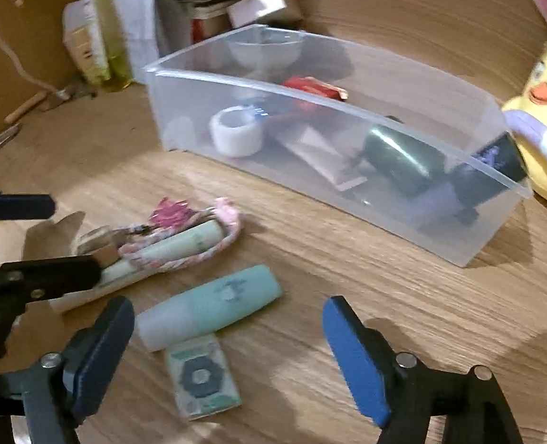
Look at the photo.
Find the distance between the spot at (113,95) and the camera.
32.8 cm.

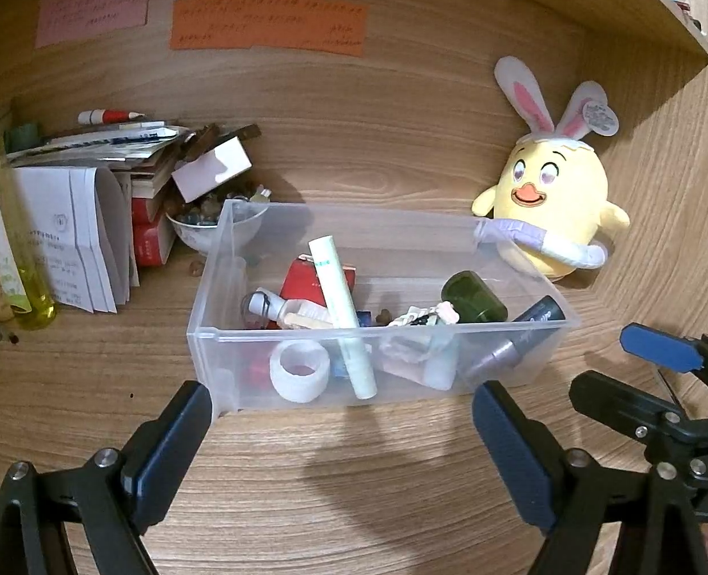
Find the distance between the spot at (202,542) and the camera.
13.6 cm.

